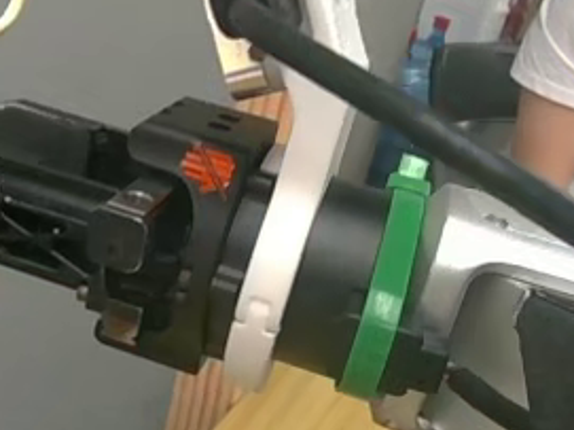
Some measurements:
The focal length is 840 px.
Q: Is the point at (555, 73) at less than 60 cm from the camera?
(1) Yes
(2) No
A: (2) No
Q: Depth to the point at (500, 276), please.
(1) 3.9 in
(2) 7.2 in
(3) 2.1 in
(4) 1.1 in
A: (2) 7.2 in
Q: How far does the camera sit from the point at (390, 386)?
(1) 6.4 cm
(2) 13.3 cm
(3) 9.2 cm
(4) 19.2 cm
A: (4) 19.2 cm
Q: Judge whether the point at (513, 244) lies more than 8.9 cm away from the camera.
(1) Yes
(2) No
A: (1) Yes
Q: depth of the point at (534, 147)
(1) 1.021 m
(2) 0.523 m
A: (1) 1.021 m
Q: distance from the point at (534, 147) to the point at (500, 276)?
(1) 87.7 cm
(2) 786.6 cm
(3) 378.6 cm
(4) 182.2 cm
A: (1) 87.7 cm
